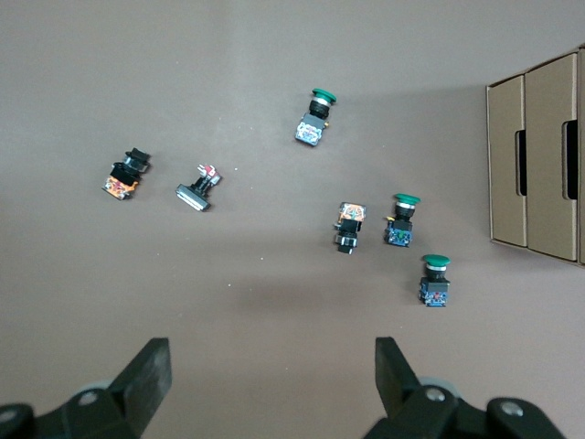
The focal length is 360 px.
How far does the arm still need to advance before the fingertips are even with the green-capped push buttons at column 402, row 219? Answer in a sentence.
Projected onto the approach axis, the distance from the fingertips to the green-capped push buttons at column 402, row 219 comes to 386 millimeters.

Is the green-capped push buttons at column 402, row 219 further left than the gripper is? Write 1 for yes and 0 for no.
0

